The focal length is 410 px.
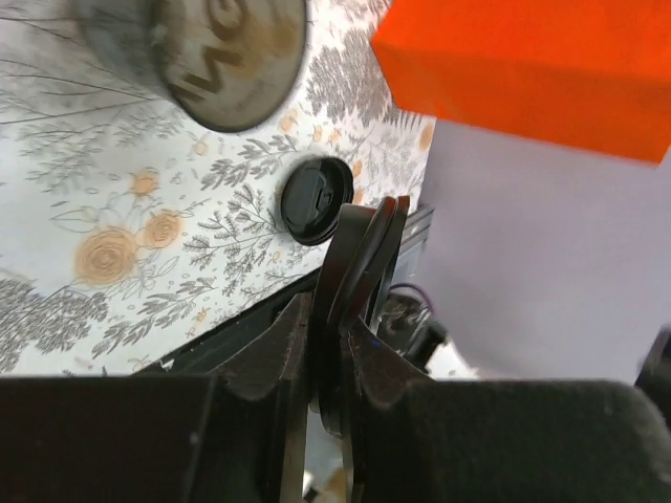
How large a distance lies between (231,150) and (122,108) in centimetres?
9.0

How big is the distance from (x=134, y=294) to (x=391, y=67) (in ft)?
1.08

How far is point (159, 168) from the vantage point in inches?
10.75

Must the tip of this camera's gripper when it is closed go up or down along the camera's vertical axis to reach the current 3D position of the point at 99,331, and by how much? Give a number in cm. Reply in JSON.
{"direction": "down", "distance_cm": 3.5}

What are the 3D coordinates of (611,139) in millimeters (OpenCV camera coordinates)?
(252, -102, 360)

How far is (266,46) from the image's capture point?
0.21 meters

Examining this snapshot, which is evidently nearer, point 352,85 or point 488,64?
point 488,64

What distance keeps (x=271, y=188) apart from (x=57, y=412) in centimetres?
34.5

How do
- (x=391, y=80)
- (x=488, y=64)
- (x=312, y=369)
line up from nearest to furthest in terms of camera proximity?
(x=312, y=369)
(x=488, y=64)
(x=391, y=80)

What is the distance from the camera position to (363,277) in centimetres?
12.0

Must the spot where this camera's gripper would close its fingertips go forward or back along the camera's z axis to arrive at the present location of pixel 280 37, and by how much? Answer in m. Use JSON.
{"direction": "forward", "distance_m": 0.055}

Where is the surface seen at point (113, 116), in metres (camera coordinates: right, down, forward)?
(-0.124, -0.080, 0.237)

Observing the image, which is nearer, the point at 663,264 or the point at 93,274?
the point at 93,274

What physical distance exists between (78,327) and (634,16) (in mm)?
457

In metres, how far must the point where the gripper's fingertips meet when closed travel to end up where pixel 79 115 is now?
0.18

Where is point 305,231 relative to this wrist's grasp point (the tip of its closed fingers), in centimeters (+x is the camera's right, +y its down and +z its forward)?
(-2.1, -4.3, 27.1)

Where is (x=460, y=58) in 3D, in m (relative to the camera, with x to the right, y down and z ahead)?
(0.118, -0.174, 0.361)

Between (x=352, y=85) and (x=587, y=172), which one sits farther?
(x=587, y=172)

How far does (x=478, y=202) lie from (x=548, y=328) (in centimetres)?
24.1

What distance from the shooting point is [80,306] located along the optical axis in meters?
0.27

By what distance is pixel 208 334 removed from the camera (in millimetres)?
379

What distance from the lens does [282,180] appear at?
379 mm

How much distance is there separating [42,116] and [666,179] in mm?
636

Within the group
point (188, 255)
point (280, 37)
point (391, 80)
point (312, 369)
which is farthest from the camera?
point (391, 80)

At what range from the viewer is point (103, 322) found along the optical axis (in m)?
0.28

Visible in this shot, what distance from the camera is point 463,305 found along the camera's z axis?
758mm

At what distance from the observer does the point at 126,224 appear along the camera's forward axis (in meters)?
0.27
